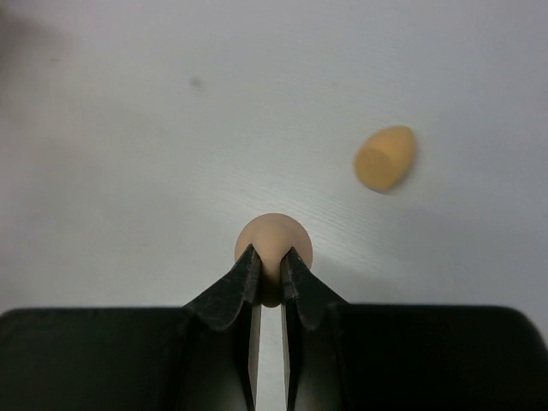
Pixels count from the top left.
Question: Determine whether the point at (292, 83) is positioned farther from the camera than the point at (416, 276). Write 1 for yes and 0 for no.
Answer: 1

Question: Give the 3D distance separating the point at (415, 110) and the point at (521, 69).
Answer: 3.6 in

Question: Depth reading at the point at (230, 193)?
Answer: 12.6 in

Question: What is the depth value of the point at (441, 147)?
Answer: 11.2 in

